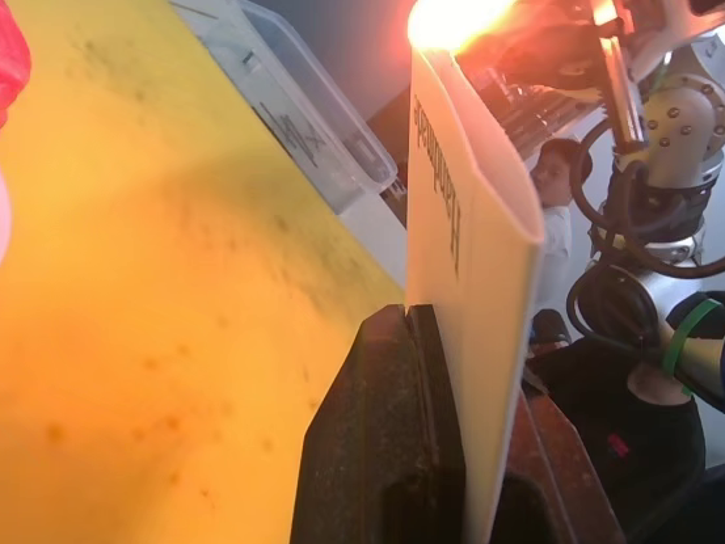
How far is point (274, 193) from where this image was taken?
37.0cm

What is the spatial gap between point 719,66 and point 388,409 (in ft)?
0.98

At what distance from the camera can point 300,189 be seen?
0.41 meters

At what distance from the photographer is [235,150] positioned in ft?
1.17

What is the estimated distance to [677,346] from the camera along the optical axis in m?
0.33

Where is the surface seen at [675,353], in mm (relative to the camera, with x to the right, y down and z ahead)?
(202, 52, 326)

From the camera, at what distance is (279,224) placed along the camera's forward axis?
0.34 m

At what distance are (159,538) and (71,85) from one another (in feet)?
0.69

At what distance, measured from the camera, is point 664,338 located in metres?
0.34

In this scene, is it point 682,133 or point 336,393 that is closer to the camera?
point 336,393

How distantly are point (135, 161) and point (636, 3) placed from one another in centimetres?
22.9

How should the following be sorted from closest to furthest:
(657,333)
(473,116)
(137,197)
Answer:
(473,116)
(137,197)
(657,333)

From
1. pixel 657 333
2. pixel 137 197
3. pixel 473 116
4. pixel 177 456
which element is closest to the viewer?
pixel 473 116

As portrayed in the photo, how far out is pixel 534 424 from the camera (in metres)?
0.07

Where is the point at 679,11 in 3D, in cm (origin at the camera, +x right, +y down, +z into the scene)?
(11.5, -9.5, 18.4)

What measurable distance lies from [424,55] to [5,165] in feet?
0.59

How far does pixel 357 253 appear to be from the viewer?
0.43 m

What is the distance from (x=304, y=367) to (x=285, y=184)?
169mm

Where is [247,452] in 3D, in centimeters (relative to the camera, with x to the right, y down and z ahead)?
(-4.6, 7.2, 20.5)

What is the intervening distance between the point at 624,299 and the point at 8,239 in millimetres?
351

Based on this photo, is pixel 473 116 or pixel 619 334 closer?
pixel 473 116

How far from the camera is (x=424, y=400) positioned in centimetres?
6.5
